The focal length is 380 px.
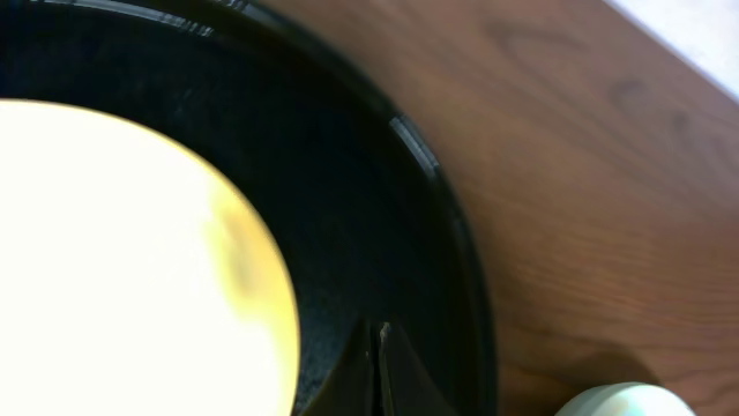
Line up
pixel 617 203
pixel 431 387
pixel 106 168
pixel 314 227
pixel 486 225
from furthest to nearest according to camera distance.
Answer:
pixel 617 203
pixel 486 225
pixel 314 227
pixel 106 168
pixel 431 387

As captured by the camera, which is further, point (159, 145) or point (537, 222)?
point (537, 222)

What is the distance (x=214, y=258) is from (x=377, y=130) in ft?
0.35

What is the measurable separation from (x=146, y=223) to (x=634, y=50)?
0.42m

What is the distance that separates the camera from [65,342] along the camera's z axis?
139mm

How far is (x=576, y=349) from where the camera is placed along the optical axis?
259 millimetres

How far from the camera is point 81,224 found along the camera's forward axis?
0.15 m

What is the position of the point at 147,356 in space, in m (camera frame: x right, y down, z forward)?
(-0.088, 0.060, 0.149)

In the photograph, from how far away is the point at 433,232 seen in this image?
0.22 m

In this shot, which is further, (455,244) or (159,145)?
(455,244)

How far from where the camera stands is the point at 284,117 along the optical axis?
0.19 m

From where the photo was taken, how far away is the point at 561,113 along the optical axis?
0.29 m

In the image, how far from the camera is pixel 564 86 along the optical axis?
0.29 meters

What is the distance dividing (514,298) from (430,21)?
0.621 feet

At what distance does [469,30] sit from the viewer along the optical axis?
260 millimetres

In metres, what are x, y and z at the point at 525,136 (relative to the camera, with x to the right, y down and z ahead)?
(0.115, -0.050, 0.268)

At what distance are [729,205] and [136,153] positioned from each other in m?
0.52

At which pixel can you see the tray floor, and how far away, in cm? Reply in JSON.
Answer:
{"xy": [370, 220], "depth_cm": 20.4}
